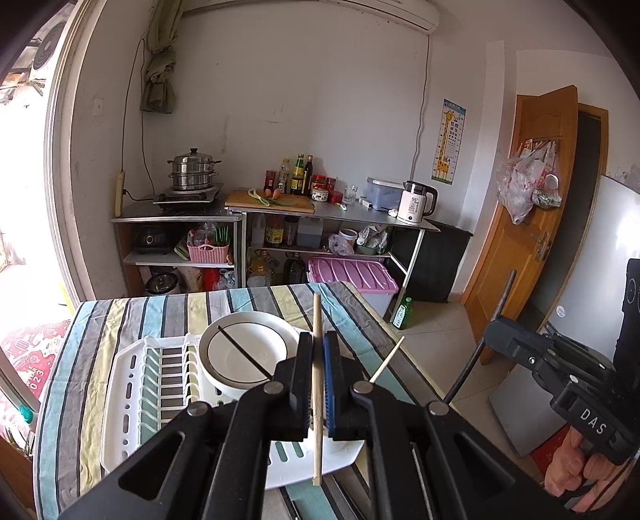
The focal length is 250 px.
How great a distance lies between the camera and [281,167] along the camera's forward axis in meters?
1.436

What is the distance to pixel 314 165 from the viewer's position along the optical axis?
1476 millimetres

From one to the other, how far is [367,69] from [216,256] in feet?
5.033

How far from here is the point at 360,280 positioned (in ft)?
4.871

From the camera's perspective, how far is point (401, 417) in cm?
6.3

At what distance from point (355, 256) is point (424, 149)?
97.2 centimetres

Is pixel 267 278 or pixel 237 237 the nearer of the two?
pixel 237 237

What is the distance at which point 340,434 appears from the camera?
66mm

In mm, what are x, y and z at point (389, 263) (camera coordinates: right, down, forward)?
(537, -86, 1761)

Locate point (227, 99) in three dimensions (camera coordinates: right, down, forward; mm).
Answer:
(-546, -1086, 1164)

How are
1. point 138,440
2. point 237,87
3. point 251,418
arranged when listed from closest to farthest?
point 251,418, point 138,440, point 237,87

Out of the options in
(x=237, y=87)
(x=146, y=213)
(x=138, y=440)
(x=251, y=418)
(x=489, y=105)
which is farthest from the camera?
(x=489, y=105)

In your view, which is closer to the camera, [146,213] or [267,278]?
[146,213]

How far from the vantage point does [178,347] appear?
1.274 ft

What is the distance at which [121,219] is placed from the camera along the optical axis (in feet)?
3.064

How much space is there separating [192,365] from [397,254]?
1577mm

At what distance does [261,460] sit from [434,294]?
216.6 cm

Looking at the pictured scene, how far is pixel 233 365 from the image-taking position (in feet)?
1.092

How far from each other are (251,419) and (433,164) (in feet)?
6.537

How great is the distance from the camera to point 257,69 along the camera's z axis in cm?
109.5

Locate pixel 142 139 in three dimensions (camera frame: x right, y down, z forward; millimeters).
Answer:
(-1046, -814, 1035)

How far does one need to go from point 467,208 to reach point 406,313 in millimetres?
1088
